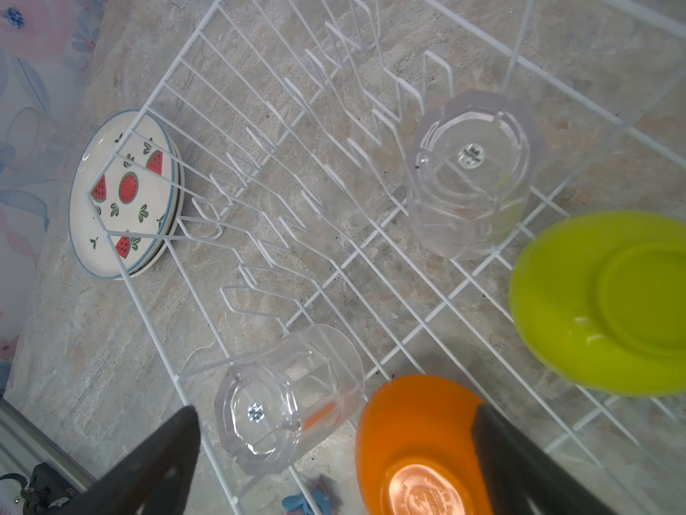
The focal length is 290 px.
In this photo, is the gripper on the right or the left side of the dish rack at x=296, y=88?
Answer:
right
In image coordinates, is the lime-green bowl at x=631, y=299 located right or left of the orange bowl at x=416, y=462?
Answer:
right
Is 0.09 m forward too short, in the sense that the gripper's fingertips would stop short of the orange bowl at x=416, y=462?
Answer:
no
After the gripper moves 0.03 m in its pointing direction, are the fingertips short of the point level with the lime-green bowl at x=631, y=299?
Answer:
yes
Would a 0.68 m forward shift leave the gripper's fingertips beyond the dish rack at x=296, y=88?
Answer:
yes
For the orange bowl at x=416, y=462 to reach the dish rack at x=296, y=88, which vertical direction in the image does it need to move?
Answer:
up
